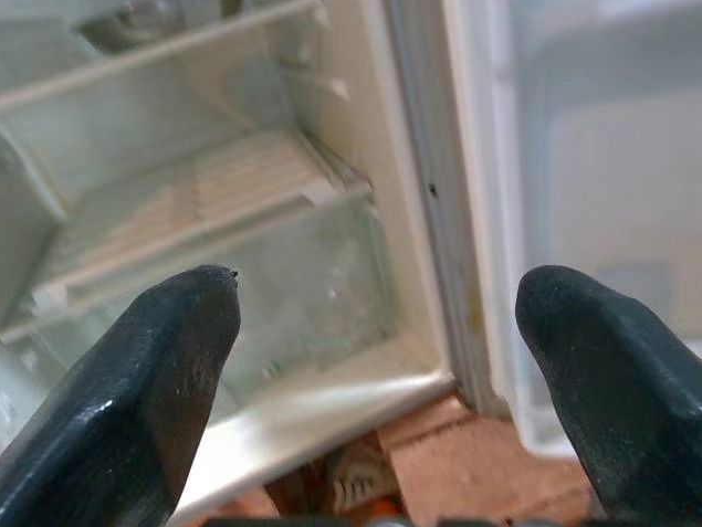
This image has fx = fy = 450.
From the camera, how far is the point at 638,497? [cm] The depth of the point at 638,497 is 6.6 centimetres.
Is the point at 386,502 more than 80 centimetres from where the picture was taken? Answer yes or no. No
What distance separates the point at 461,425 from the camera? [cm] The z-distance from the camera to the point at 461,425 is 51.8 centimetres.
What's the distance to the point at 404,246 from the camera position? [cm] Seen from the camera, the point at 404,246 lies at a depth of 45.9 centimetres.
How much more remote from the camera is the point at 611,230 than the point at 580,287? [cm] Relative to the point at 580,287, the point at 611,230 is further back by 19.9 centimetres.
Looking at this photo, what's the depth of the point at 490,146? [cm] In this image, the depth of the point at 490,146 is roughly 24.3 centimetres.
